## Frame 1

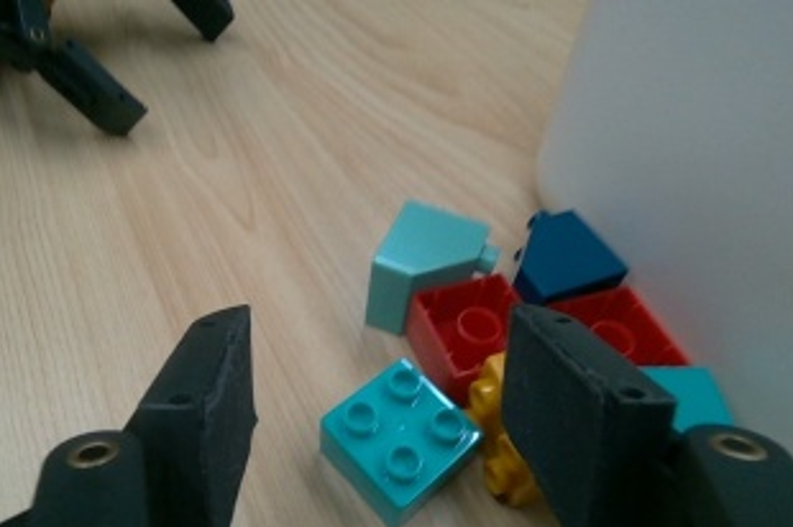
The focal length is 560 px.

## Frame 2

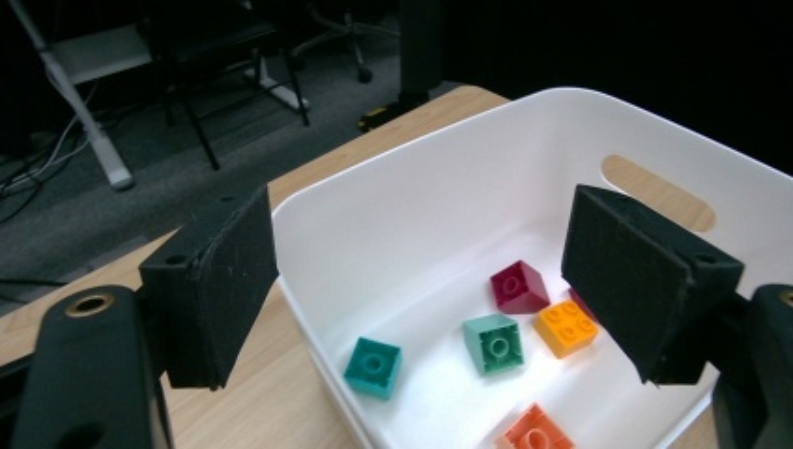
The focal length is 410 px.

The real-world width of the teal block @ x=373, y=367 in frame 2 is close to 3 cm.
